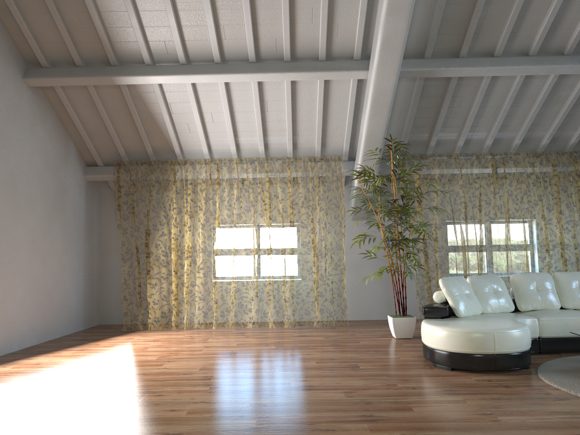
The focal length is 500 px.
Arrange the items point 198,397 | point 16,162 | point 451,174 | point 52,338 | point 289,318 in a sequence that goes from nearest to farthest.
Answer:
1. point 198,397
2. point 16,162
3. point 52,338
4. point 451,174
5. point 289,318

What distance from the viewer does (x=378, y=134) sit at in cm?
656

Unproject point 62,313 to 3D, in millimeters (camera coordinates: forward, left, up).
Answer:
(7008, 3181, -1340)

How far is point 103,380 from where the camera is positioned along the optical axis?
4264 mm

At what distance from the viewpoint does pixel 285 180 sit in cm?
1503

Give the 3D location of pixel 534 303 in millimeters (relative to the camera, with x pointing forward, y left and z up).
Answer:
(5444, -2655, -936)

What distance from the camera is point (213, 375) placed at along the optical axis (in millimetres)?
4378

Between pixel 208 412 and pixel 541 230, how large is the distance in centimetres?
1106

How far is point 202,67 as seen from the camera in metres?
6.13

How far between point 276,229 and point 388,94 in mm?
9365

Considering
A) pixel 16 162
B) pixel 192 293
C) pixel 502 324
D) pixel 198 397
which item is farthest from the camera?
pixel 192 293

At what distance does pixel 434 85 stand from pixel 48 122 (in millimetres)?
5163

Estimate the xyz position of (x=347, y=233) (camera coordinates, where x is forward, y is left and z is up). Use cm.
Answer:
(839, -96, -26)

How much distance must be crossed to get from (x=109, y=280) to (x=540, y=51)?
7.16 m

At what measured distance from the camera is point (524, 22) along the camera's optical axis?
5791 mm

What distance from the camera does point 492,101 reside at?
22.6ft

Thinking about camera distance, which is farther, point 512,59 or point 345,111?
point 345,111

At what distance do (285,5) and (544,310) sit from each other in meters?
4.35

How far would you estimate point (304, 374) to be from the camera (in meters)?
4.36

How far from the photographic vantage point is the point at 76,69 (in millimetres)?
6154

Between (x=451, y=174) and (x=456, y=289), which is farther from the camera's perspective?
(x=451, y=174)

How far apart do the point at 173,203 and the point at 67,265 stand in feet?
30.9

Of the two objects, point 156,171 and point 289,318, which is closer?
point 289,318
